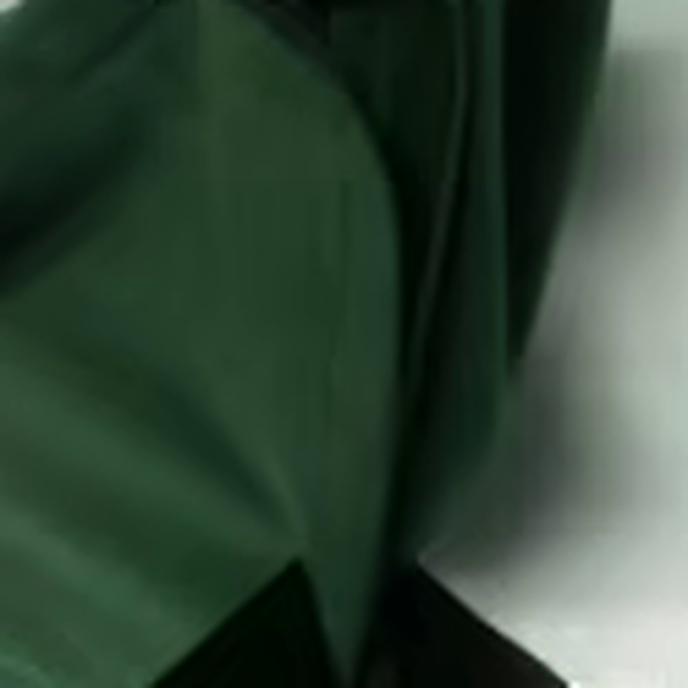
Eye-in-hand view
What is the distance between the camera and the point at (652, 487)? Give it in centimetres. 21.2 centimetres.
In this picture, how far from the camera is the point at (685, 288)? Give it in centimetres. 19.2 centimetres.
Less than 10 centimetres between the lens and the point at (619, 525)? No.
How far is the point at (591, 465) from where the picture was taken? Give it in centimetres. 21.7 centimetres.
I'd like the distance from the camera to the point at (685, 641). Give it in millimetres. 224 millimetres.
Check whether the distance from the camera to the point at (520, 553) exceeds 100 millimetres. Yes.
